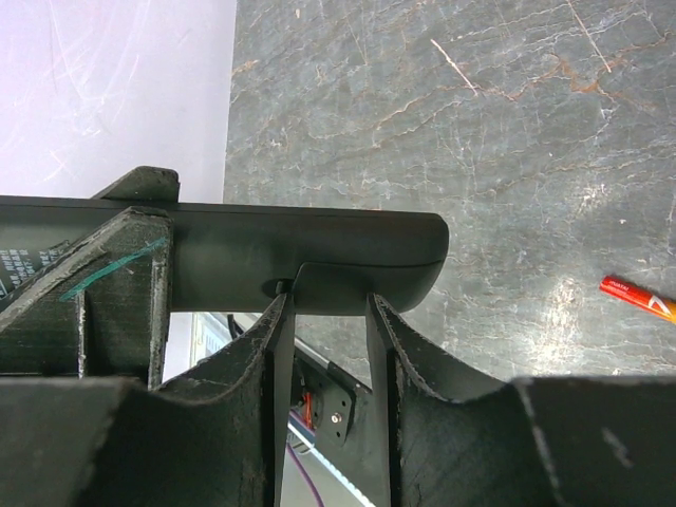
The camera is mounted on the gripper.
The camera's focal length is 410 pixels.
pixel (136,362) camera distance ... 123 millimetres
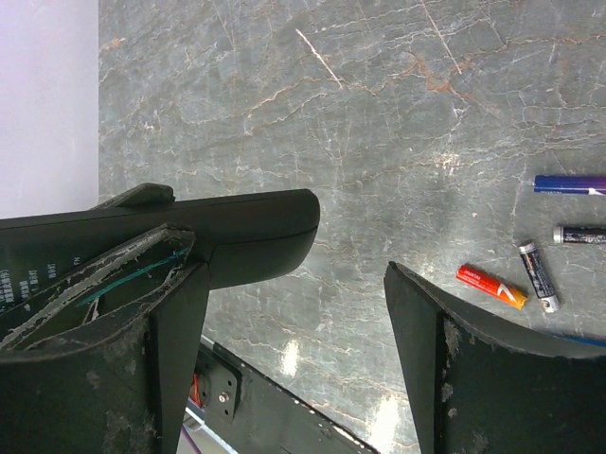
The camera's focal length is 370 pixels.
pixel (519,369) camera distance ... 61 millimetres
